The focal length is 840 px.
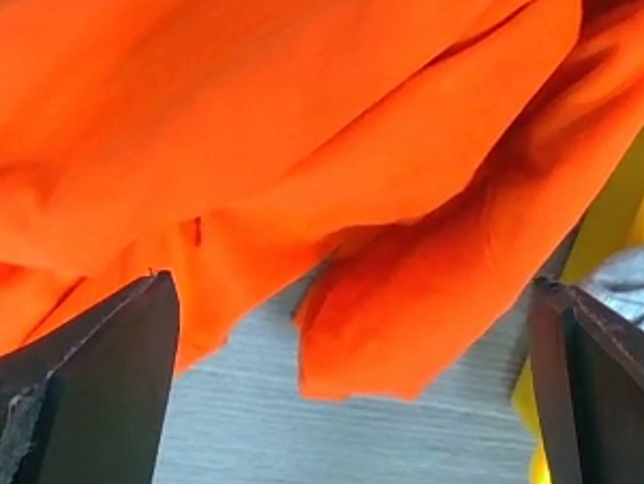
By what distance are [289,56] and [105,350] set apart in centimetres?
11.2

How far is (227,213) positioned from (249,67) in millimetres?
61

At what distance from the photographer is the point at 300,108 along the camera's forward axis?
21.0cm

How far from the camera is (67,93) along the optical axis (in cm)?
21.7

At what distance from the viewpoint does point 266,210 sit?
255 mm

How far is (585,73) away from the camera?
22.1cm

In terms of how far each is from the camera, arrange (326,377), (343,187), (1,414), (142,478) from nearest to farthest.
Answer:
(1,414)
(142,478)
(343,187)
(326,377)

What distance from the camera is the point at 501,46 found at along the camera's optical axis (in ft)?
0.682

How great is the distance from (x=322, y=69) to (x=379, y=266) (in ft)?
0.288

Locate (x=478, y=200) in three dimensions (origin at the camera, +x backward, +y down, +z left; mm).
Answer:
(-248, -13, -47)

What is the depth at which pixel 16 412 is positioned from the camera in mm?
88

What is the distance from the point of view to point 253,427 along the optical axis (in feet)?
1.124

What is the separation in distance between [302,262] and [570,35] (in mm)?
119

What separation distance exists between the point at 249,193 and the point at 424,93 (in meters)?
0.054

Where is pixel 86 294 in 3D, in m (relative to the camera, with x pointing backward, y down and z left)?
(-0.283, 0.017, 0.078)

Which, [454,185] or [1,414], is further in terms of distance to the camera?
[454,185]

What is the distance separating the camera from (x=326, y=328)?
279mm

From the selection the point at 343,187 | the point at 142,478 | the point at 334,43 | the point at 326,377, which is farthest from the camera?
the point at 326,377

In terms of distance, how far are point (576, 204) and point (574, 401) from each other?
4.30 inches

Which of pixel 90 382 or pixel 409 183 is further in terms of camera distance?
pixel 409 183

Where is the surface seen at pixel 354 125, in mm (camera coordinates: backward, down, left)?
(-220, -31, -9)

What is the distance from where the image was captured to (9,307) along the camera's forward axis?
272 mm

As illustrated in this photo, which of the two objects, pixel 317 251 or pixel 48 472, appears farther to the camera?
pixel 317 251
